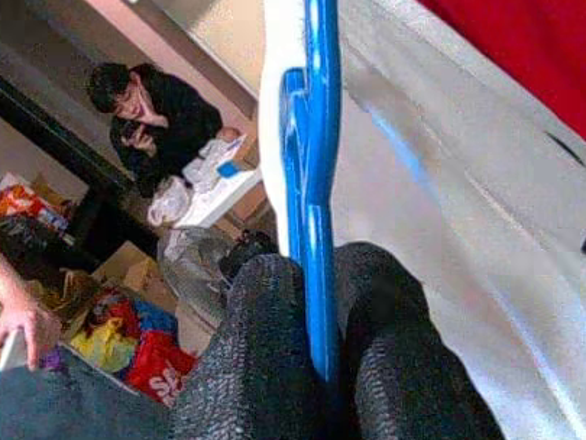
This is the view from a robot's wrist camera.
[request] closest to cam between the surface at column 323, row 316 and the surface at column 5, row 424?
[reply] the surface at column 323, row 316
[request] Which is the more faraway one, the surface at column 194, row 201 or the surface at column 332, row 346?
[reply] the surface at column 194, row 201
[request] depth from camera for the surface at column 583, row 10
[reply] 84.0 cm
[request] distance from camera to the surface at column 81, row 400?
[reply] 100.8 cm
[request] What depth does the camera see the surface at column 68, row 427 at?
[reply] 99.3 cm
